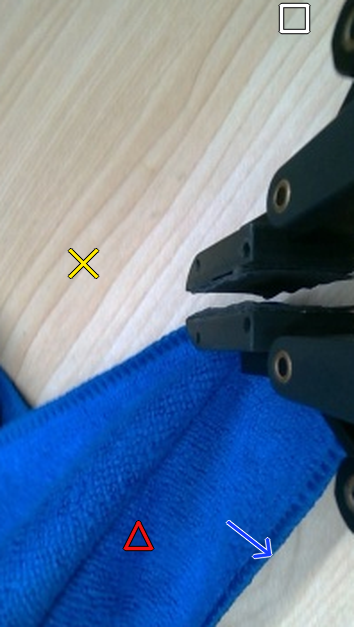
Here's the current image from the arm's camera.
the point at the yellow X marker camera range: 159 millimeters.
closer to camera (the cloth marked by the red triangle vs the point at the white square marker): The cloth marked by the red triangle.
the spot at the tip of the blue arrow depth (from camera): 88 millimeters.
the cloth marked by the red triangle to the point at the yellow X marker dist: 103 millimeters.
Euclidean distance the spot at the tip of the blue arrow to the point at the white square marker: 162 millimeters.
